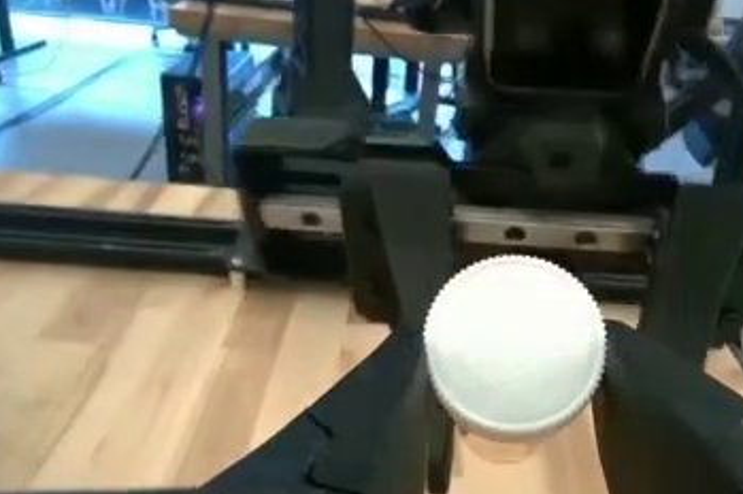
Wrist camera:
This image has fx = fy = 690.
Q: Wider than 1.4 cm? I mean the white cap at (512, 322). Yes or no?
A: yes
